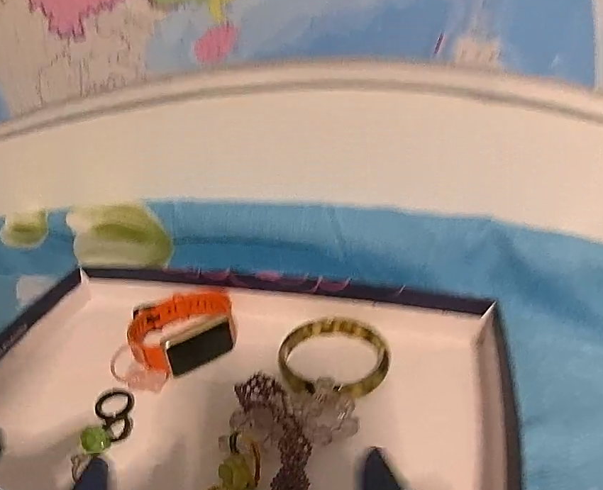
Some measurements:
1. Need the farther of the point at column 1, row 169 and the point at column 315, row 15 from the camera.
The point at column 1, row 169.
2. depth of the orange watch at column 184, row 331
No need to be exact.
Around 23 cm.
3. Depth estimate for the point at column 225, row 143, please. No need to be exact.
Around 34 cm.
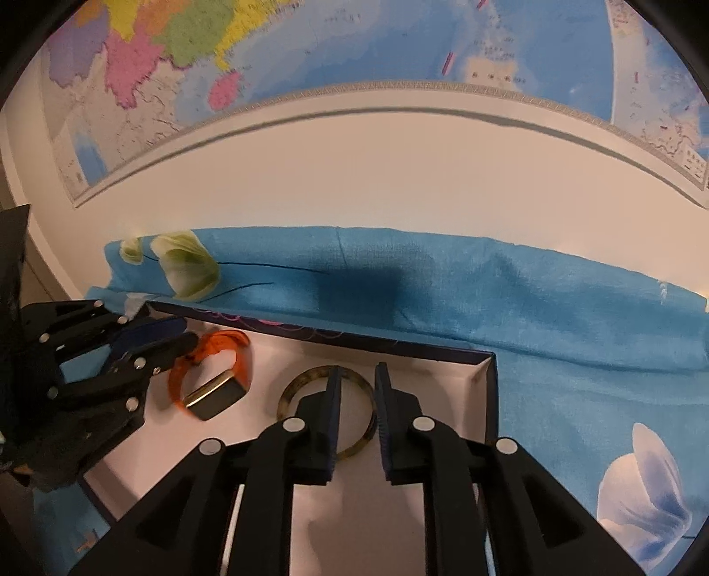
4. Need the farther of the point at column 356, row 245 and the point at column 346, row 485 from the camera.
The point at column 356, row 245.
5. depth of the blue cloth at column 554, row 310
No need to be exact.
Around 17 cm.
6. Depth estimate for the point at column 563, row 222, please. No need to be exact.
Around 15 cm.
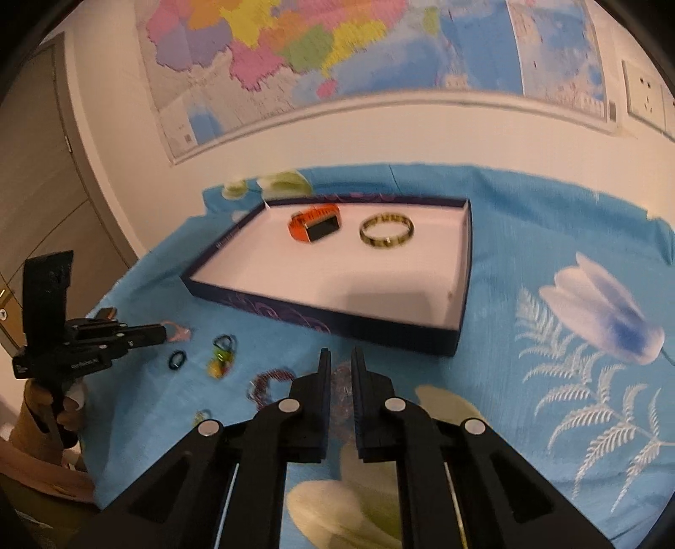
7. Need the farther of the point at column 432, row 214 and the point at column 141, row 249 from the camera.
The point at column 141, row 249.
8. depth of the point at column 308, row 120
No need to be exact.
Around 35 cm.
9. Depth estimate for the point at column 198, row 322, please. No need to be exact.
Around 25 cm.
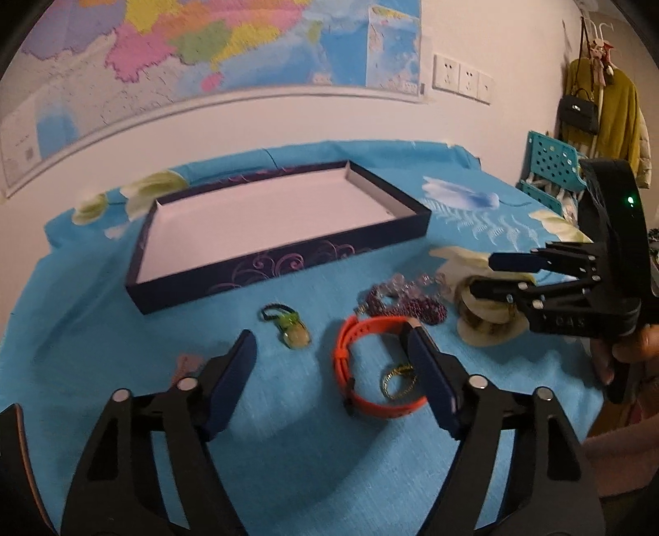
10. Need the farther of the dark blue tray at column 288, row 264 and the green pendant at column 290, row 330 from the camera.
The dark blue tray.
11. depth of the point at column 399, row 153
No need to be exact.
Around 48 cm.
12. Depth estimate for the point at column 446, row 67, please. No need to be exact.
Around 41 cm.
